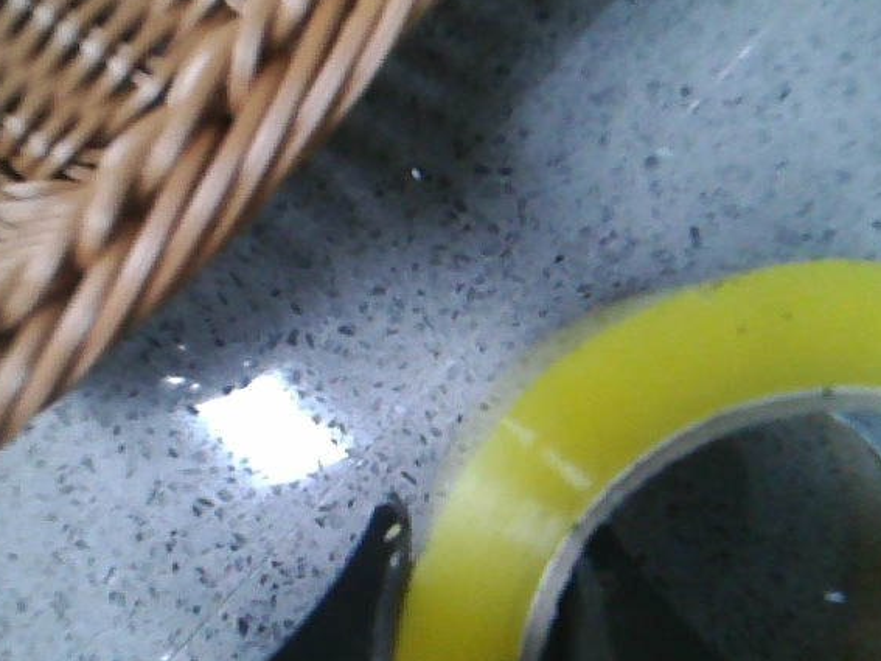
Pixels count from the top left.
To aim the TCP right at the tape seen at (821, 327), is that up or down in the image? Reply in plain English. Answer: The answer is up.
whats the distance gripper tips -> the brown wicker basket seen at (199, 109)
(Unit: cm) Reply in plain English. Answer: Approximately 7 cm.
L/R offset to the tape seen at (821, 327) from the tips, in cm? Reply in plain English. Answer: Around 4 cm right.
